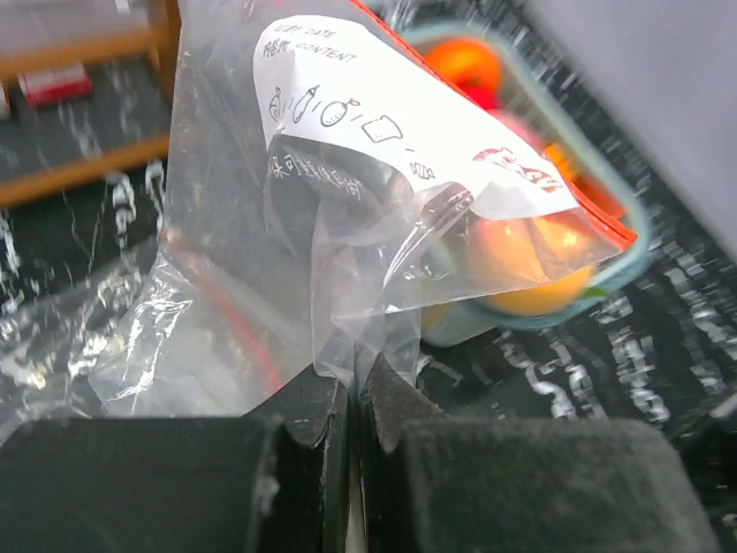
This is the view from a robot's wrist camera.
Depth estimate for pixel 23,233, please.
Looks like 455 millimeters.
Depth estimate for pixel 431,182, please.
Looks like 110 millimeters.
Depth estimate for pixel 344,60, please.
Looks like 133 millimeters.
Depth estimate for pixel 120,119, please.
Looks like 531 millimeters.
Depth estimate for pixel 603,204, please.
Looks like 405 millimeters.
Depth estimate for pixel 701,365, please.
Looks like 545 millimeters.
